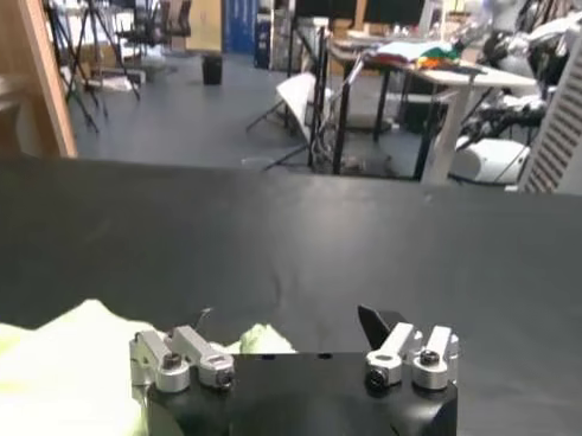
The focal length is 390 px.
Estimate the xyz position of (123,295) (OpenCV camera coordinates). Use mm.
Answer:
(-136, 63, 308)

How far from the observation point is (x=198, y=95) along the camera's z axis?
436.8 cm

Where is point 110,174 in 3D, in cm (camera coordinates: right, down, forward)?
(-23.9, -5.7, 50.4)

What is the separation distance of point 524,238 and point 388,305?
0.691 ft

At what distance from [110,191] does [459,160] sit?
2529mm

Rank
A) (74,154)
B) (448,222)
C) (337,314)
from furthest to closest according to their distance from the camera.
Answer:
1. (74,154)
2. (448,222)
3. (337,314)

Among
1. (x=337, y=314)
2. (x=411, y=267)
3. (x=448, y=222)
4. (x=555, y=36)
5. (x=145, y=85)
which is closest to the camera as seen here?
(x=337, y=314)

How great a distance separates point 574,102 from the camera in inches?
42.00

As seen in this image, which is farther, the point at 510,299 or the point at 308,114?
the point at 308,114

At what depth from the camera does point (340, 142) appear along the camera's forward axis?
7.228 ft

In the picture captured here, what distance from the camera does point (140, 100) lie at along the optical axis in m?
4.054

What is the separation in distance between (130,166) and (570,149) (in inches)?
41.76

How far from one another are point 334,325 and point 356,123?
3469 mm

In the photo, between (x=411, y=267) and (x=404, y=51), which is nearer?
(x=411, y=267)

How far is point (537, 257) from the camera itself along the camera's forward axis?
404 millimetres

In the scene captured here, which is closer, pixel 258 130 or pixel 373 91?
pixel 258 130

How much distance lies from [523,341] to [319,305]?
6.10 inches

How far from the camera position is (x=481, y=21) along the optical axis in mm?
2596

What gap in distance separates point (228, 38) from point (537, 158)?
6.695 metres

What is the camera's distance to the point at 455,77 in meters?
1.340

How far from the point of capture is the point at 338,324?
11.89 inches

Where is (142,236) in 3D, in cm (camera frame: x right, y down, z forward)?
(-15.0, 1.9, 38.5)

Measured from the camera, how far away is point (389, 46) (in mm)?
1740
